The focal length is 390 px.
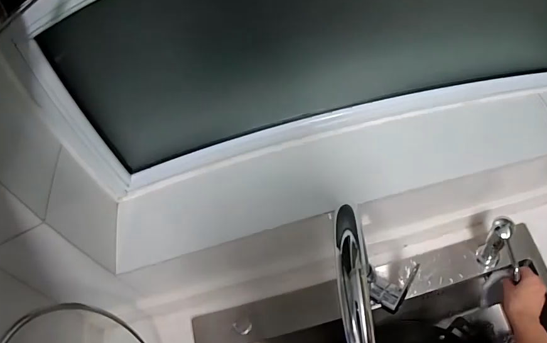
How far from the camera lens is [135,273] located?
2.032ft

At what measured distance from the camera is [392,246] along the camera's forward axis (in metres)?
0.632

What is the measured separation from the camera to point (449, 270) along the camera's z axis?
23.03 inches

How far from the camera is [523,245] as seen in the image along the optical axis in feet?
1.882

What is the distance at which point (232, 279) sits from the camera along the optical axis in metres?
0.638

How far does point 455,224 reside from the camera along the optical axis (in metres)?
0.623

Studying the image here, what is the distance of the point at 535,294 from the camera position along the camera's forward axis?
462mm
